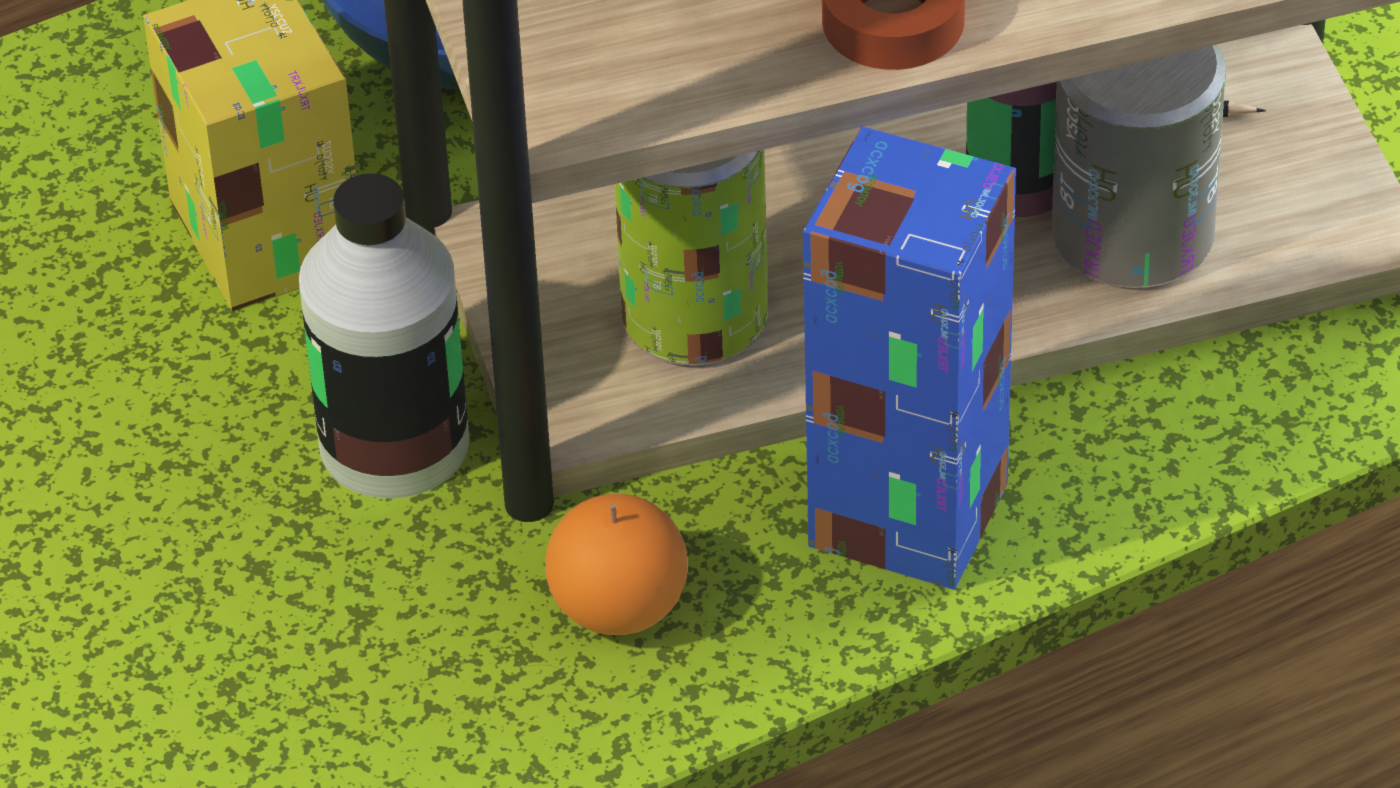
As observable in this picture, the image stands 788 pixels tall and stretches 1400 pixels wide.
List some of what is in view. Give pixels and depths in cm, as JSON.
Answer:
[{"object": "bottle", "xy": [384, 346], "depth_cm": 221.7}, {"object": "box", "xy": [908, 355], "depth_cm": 214.6}]

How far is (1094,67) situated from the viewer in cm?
219.1

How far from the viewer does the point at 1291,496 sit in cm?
227.7

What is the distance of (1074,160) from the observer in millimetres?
2295

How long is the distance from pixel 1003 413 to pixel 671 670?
0.18 metres

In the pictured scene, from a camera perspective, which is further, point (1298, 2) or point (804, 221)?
point (804, 221)

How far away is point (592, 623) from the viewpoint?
2.21 meters

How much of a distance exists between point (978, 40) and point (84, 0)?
5.533 ft

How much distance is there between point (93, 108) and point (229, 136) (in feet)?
0.62

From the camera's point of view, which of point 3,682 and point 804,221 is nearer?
point 3,682

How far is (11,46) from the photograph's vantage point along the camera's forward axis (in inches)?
98.05

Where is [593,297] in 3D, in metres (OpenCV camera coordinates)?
(-0.048, -0.044, 2.346)

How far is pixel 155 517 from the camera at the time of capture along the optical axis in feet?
7.50

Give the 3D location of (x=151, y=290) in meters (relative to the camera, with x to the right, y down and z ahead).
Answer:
(-0.252, -0.048, 2.379)

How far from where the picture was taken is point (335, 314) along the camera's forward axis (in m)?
2.21

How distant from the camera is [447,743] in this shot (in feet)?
7.21

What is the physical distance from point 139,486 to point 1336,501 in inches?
20.87
